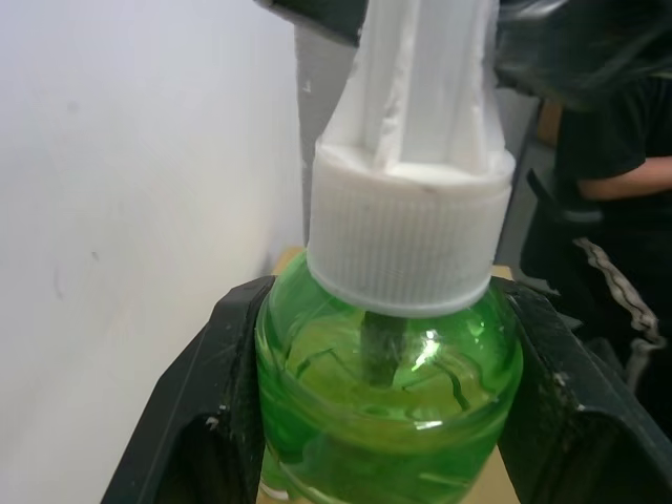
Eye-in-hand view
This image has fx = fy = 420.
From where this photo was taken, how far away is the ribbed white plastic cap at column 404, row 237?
Approximately 5.4 cm.
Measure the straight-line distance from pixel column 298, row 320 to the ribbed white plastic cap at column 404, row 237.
Approximately 2.1 cm.
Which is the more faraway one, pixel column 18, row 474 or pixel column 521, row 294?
Pixel column 18, row 474.
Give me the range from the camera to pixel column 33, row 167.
Approximately 19.7 cm.
